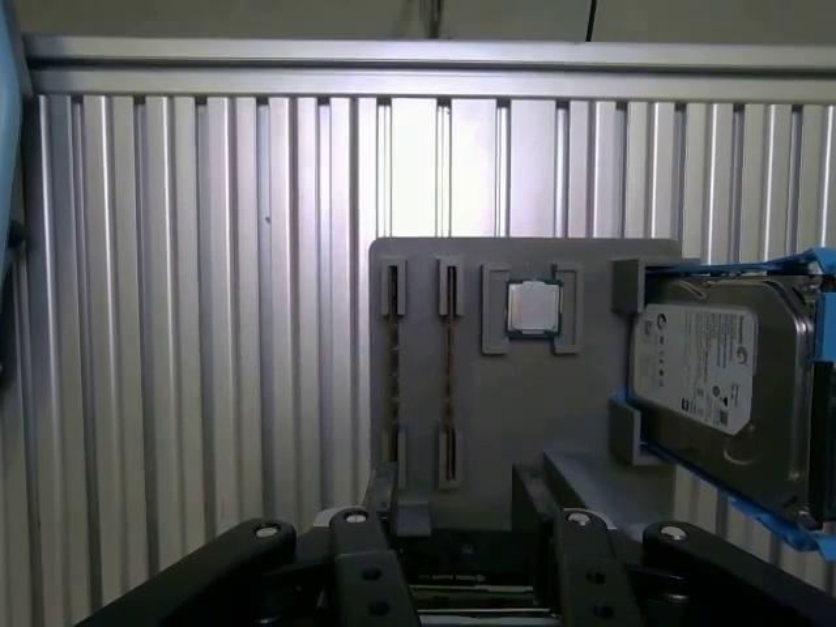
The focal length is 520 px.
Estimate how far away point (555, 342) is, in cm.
33.2
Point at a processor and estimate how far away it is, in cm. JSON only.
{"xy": [530, 308], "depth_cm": 32.7}
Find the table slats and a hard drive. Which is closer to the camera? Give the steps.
Table slats: at (196, 327), depth ≈ 34.2 cm
Hard drive: at (713, 379), depth ≈ 25.0 cm
Compare the depths: 25.0 < 34.2
Closer: hard drive
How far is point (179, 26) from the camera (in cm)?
33.9
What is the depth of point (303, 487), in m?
0.350
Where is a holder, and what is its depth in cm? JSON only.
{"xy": [523, 404], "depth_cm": 34.2}
